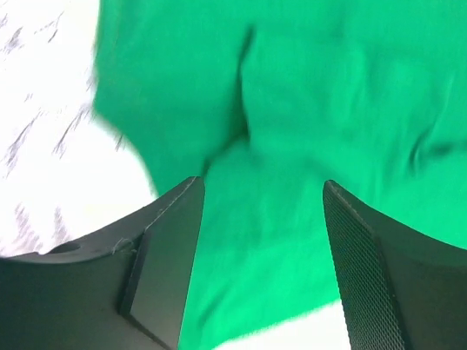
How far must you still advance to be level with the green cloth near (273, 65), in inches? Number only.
3.7

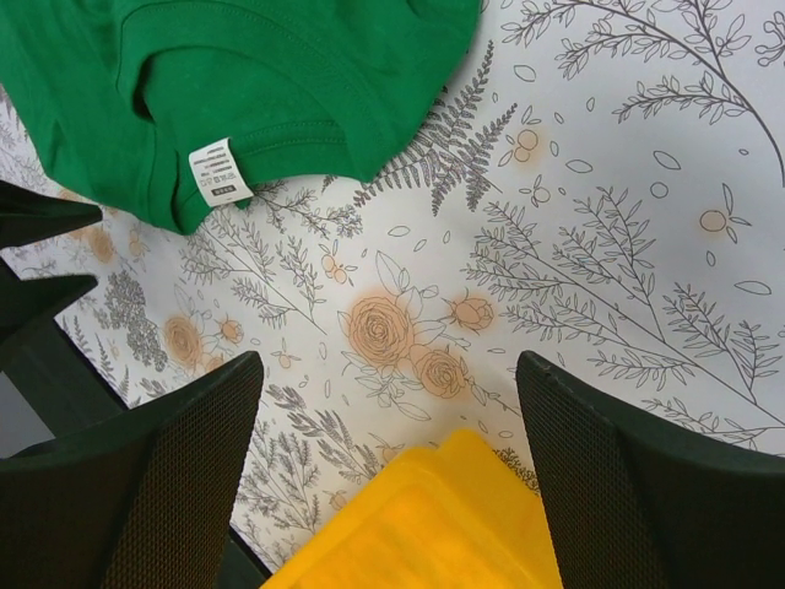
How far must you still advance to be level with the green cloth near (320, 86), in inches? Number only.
5.5

